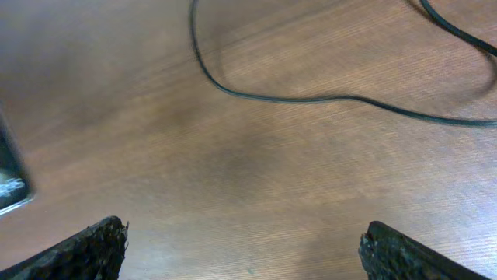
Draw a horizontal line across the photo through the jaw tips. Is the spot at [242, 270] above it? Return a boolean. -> False.
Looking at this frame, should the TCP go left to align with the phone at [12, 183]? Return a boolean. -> true
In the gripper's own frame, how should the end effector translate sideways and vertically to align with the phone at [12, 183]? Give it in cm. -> Move 16.0 cm left and 2.7 cm down.
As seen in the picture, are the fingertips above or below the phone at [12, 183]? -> In the picture, the fingertips are below the phone at [12, 183].
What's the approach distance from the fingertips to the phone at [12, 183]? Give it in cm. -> Roughly 7.0 cm ahead of the tips.
